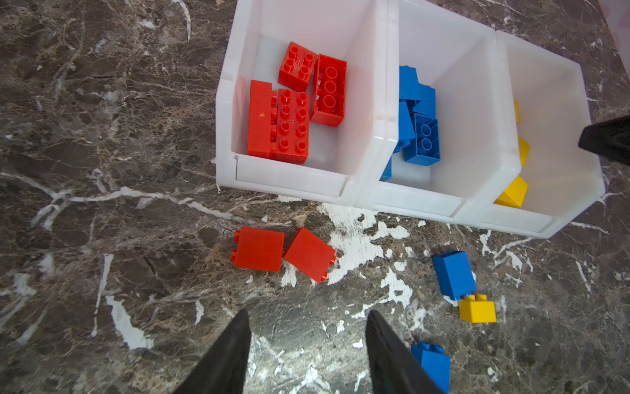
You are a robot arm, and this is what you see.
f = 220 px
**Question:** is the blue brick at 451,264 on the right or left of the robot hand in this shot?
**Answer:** Right.

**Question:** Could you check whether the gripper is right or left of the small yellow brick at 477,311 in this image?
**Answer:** Left.

